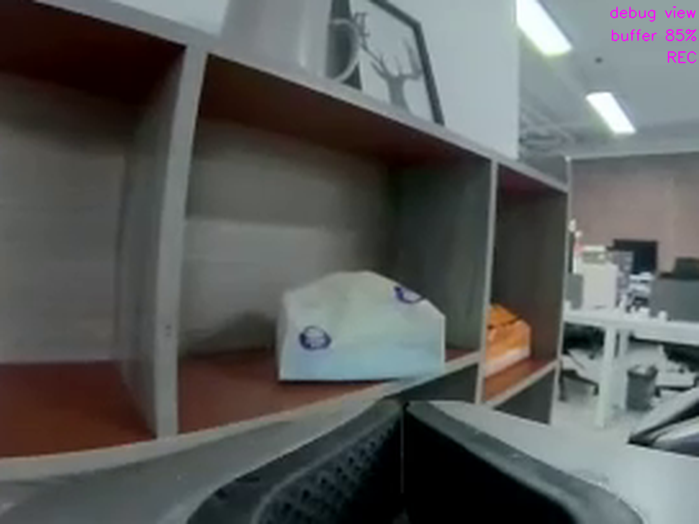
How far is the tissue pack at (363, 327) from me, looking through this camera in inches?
Approximately 11.1 inches.
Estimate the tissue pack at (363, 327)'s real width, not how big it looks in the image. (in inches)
Approximately 3.4 inches.
